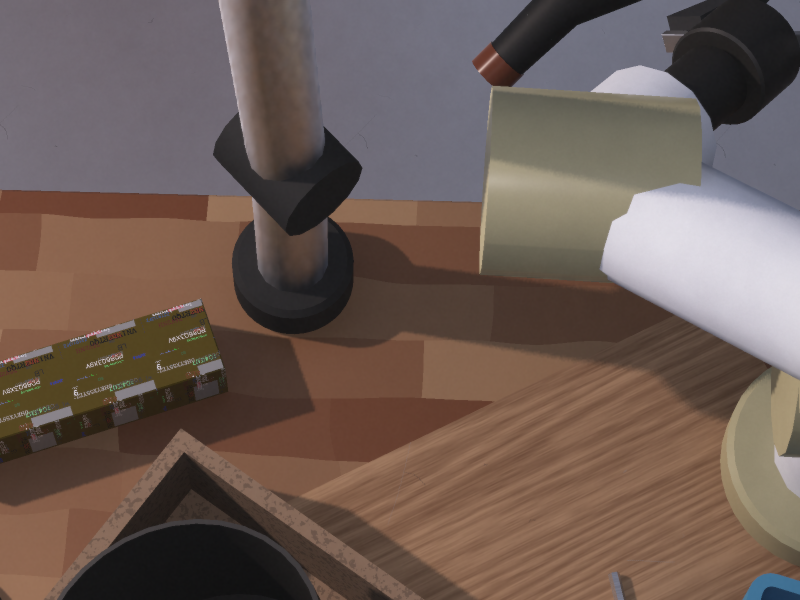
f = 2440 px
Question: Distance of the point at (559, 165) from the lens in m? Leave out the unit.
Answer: 1.28

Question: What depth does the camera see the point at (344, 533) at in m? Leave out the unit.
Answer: 1.50

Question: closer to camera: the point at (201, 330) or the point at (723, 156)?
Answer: point at (201, 330)

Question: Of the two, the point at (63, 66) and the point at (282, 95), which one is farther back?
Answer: point at (63, 66)

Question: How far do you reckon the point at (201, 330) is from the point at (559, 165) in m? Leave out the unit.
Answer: 0.32

